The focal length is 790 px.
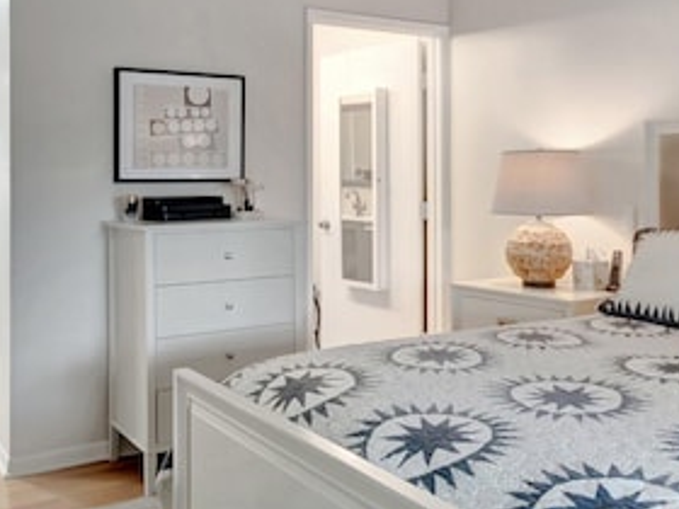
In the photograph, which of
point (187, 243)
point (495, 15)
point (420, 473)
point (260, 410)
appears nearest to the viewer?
point (420, 473)

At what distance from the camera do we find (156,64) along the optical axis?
11.2ft

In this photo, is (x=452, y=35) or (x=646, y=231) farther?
(x=452, y=35)

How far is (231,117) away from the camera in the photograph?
12.0ft

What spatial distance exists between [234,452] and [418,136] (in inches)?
113

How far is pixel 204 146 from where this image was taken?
3.58 m

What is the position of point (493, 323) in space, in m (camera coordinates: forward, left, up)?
(3.48, -0.65, -0.29)

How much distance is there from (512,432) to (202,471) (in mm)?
905

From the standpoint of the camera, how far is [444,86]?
14.3 feet

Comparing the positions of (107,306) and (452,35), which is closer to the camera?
(107,306)

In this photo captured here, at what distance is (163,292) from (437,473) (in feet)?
5.98

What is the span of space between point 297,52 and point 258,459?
2516 millimetres

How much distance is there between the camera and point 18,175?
3.12 meters

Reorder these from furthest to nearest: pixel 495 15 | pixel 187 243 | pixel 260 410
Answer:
pixel 495 15, pixel 187 243, pixel 260 410

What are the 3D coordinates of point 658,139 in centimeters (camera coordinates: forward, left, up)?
(335, -131, 48)

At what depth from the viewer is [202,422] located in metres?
2.06

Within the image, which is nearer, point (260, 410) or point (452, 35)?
point (260, 410)

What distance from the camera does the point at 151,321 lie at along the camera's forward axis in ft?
9.79

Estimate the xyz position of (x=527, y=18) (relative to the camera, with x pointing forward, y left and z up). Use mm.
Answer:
(3930, -920, 1173)

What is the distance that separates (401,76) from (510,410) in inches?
125

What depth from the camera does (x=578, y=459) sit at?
54.6 inches

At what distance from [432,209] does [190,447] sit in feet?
8.49

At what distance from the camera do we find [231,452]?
1912 mm
